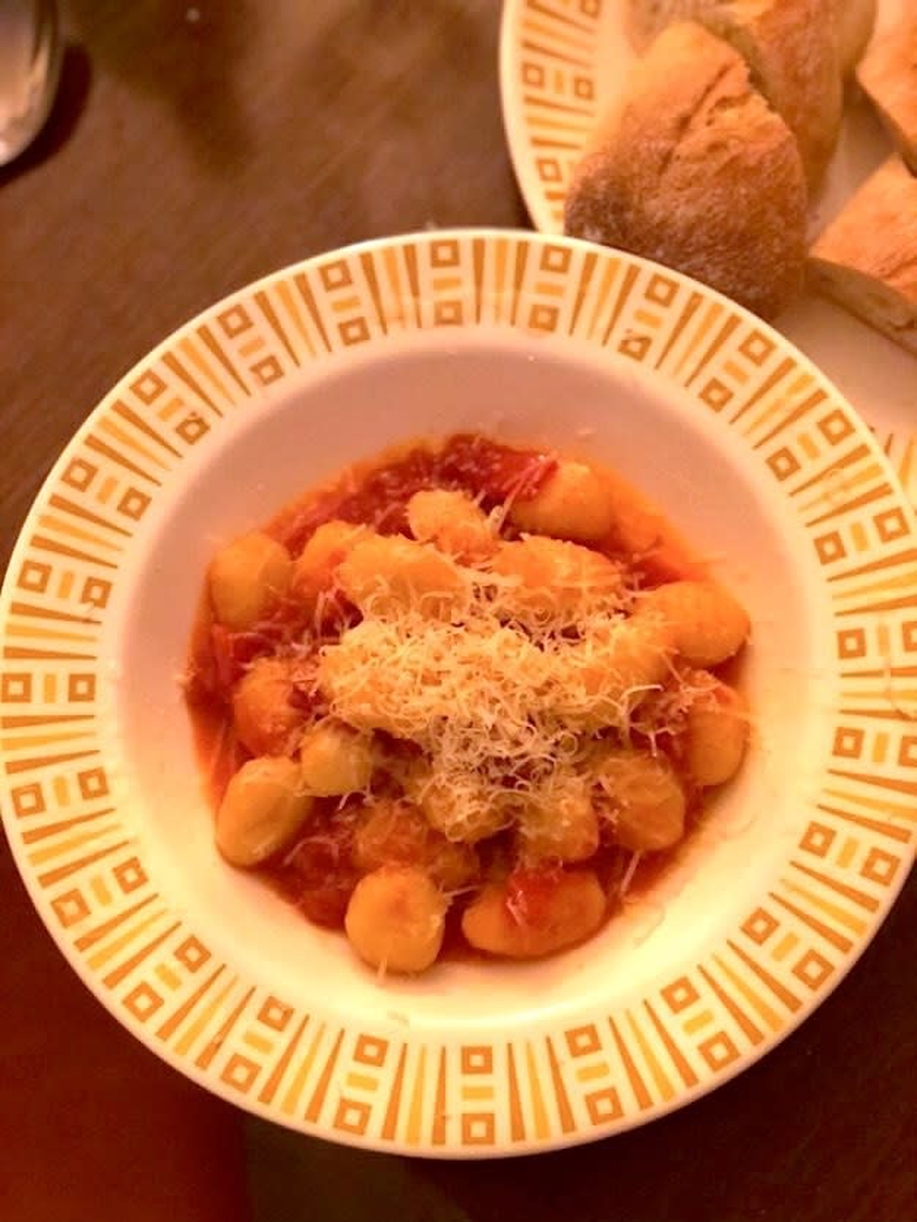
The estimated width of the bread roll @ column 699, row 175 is 6.3 cm.
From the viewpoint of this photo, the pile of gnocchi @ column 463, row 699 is 47.2 cm away.
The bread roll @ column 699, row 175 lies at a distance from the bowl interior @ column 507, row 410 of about 8.0 cm.
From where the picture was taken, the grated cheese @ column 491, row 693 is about 47.4 cm away.
